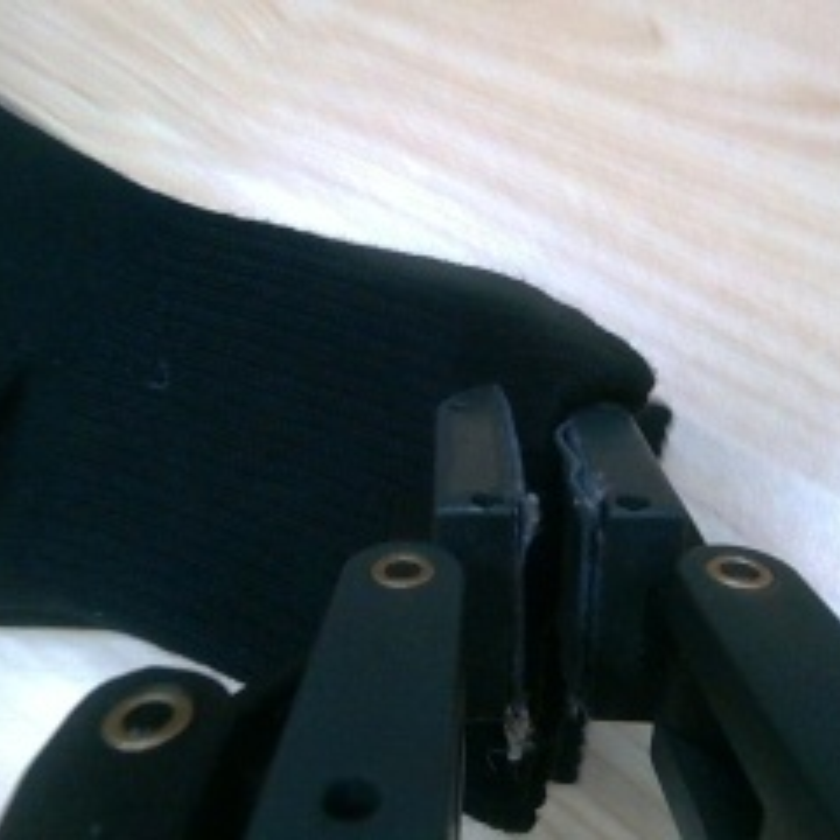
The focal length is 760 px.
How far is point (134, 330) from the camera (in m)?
0.166
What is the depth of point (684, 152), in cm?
18.2
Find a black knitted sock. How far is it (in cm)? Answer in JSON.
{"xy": [103, 386], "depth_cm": 16.2}
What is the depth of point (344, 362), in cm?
14.4
